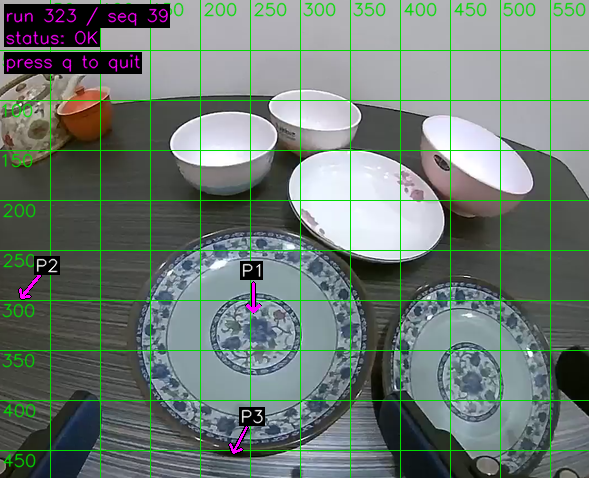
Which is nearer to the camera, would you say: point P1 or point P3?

Pretty sure it's point P3.

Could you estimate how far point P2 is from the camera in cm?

Estimated at 26.4 cm.

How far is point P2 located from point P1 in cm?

~24.3 cm

